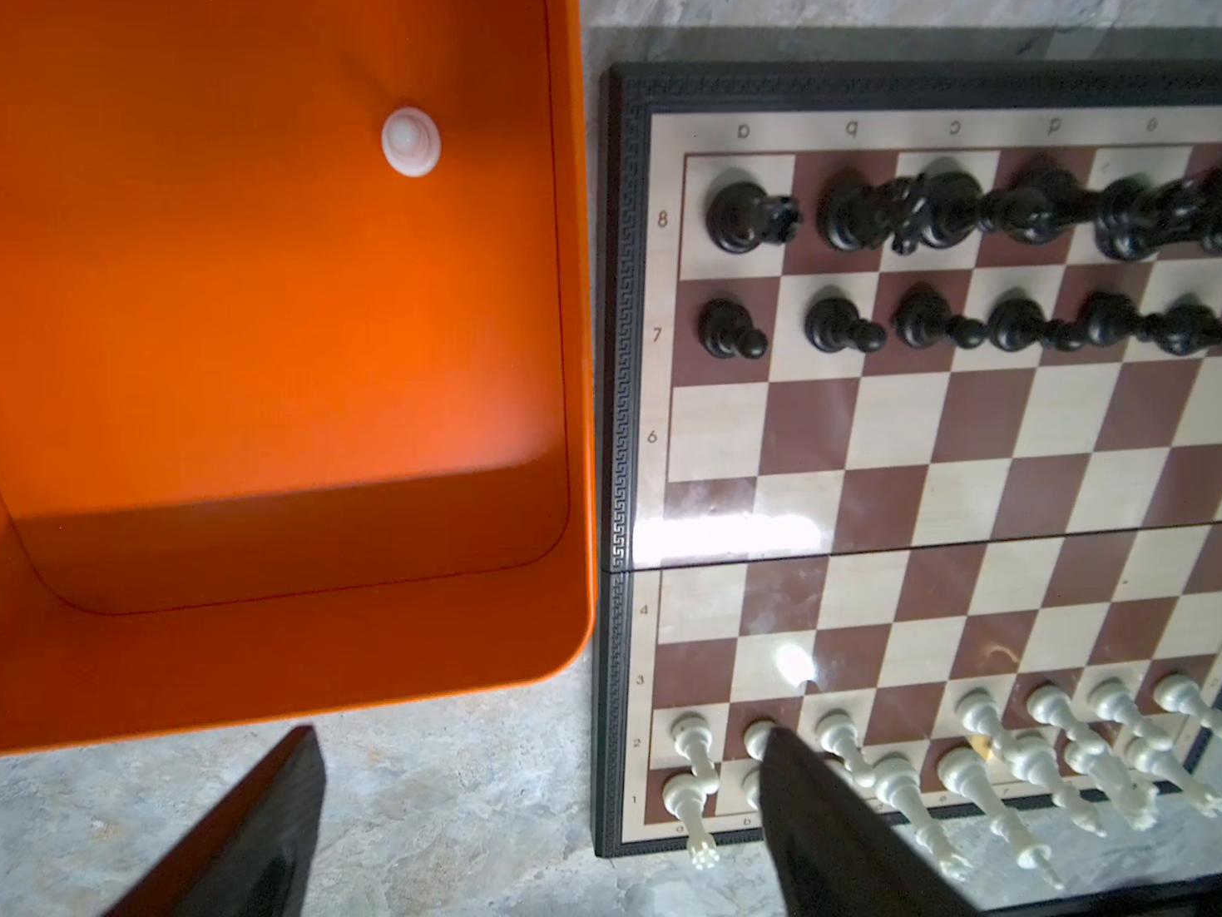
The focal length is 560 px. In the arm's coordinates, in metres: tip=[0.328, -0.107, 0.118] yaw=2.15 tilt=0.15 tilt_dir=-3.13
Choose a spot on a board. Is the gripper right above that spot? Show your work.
Board: pixel (620, 437)
Going straight down, the gripper lands at: (509, 479)
Gap right in the image ≈ 0.035 m
Gap up in the image ≈ 0.018 m
Image right, in the arm's axes = (cos(yaw), sin(yaw)) = (cos(2.15), sin(2.15)) = (-0.547, 0.837)
Image up, in the arm's axes = (-sin(yaw), cos(yaw)) = (-0.837, -0.547)
Move = gap right × image right + gap up × image up = 0.035 × (-0.547, 0.837) + 0.018 × (-0.837, -0.547) = (-0.034, 0.019) m
Goal = tip + move = (0.328, -0.107) + (-0.034, 0.019) = (0.294, -0.088) m
Length of the move = √((-0.034)² + 0.019²) = 0.039 m
Lined up (within 0.02 m)? 0.039 ≥ 0.02, so no
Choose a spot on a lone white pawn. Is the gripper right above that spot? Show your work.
Lone white pawn: pixel (411, 141)
Going straight down, the gripper lands at: (509, 479)
Gap right in the image ≈ -0.025 m
Gap up in the image ≈ 0.097 m
Image right, in the arm's axes = (cos(yaw), sin(yaw)) = (cos(2.15), sin(2.15)) = (-0.547, 0.837)
Image up, in the arm's axes = (-sin(yaw), cos(yaw)) = (-0.837, -0.547)
Move = gap right × image right + gap up × image up = -0.025 × (-0.547, 0.837) + 0.097 × (-0.837, -0.547) = (-0.068, -0.074) m
Goal = tip + move = (0.328, -0.107) + (-0.068, -0.074) = (0.260, -0.181) m
Length of the move = √((-0.068)² + (-0.074)²) = 0.100 m
Lined up (within 0.02 m)? 0.100 ≥ 0.02, so no
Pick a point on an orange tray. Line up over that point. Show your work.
Orange tray: pixel (271, 678)
Going straight down, the gripper lands at: (509, 479)
Gap right in the image ≈ -0.071 m
Gap up in the image ≈ -0.037 m
Image right, in the arm's axes = (cos(yaw), sin(yaw)) = (cos(2.15), sin(2.15)) = (-0.547, 0.837)
Image up, in the arm's axes = (-sin(yaw), cos(yaw)) = (-0.837, -0.547)
Move = gap right × image right + gap up × image up = -0.071 × (-0.547, 0.837) + (-0.037) × (-0.837, -0.547) = (0.070, -0.039) m
Goal = tip + move = (0.328, -0.107) + (0.070, -0.039) = (0.398, -0.146) m
Length of the move = √(0.070² + (-0.039)²) = 0.080 m
Lined up to begin with (within 0.02 m)? 0.080 ≥ 0.02, so no
